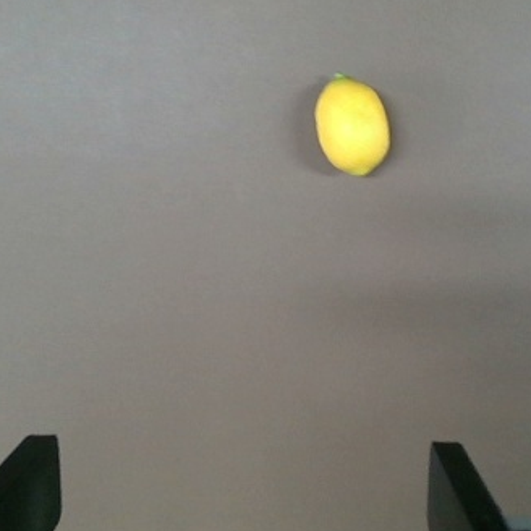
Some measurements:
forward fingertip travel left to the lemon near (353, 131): 39.5 cm.
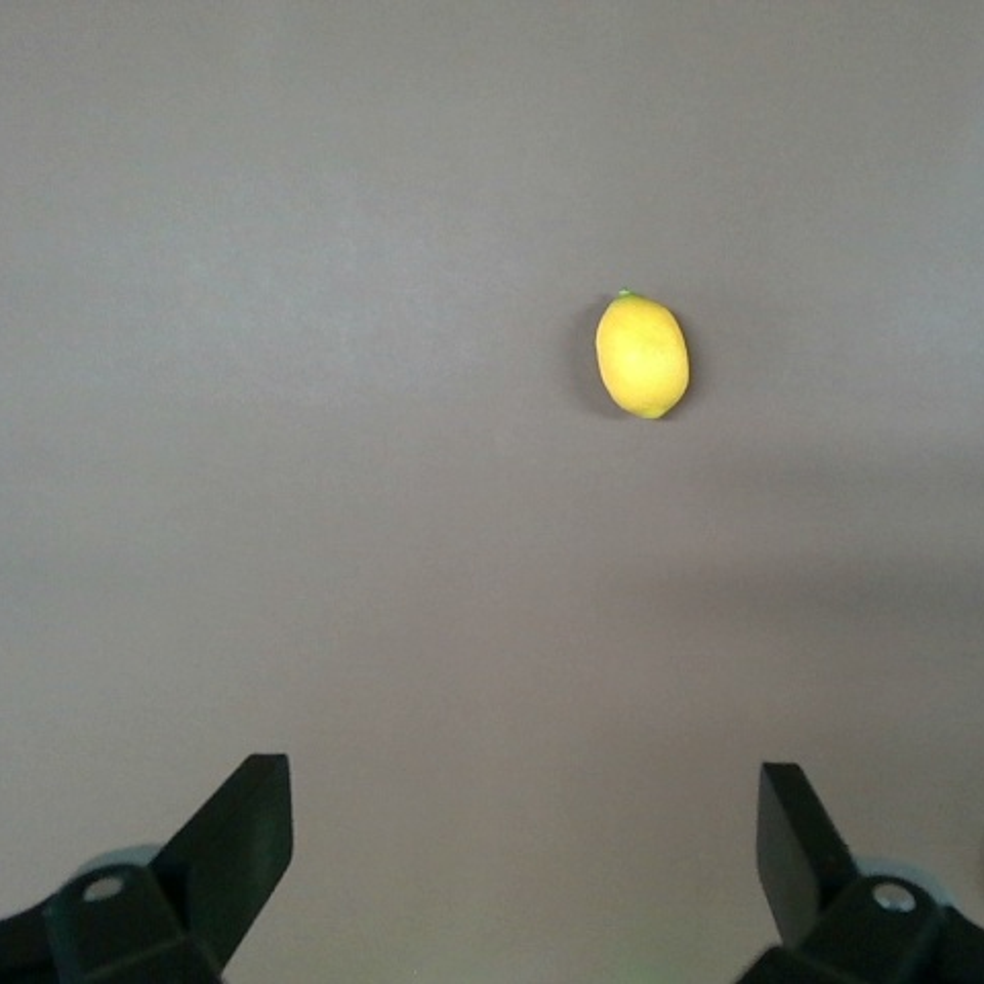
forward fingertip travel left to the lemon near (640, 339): 39.8 cm.
